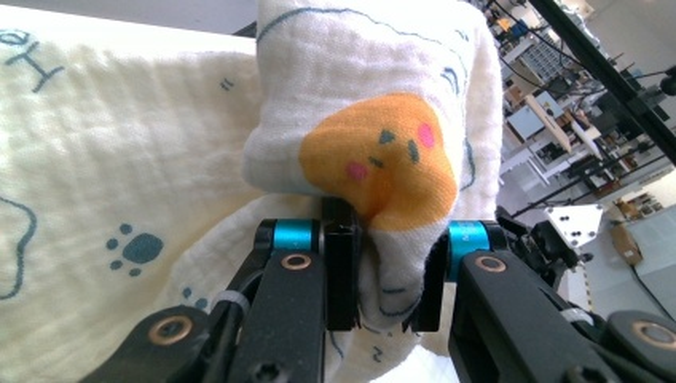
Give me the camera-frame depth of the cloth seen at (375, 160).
~7.8 centimetres
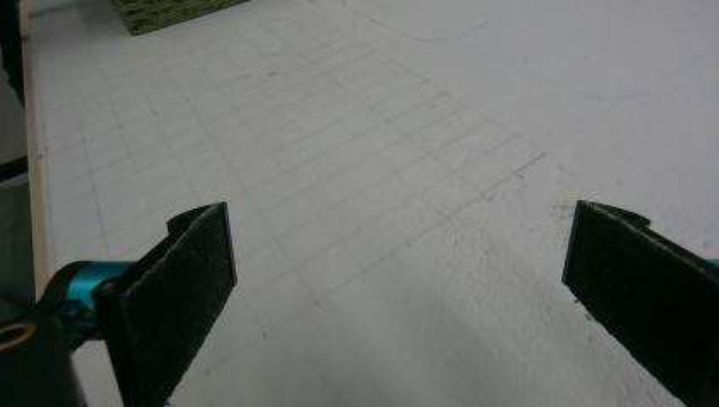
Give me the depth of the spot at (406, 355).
~13.5 centimetres
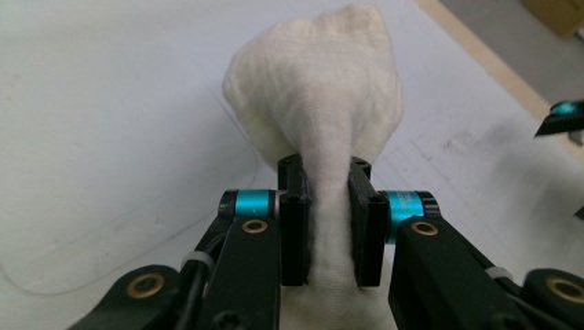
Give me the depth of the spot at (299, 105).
~9.9 centimetres
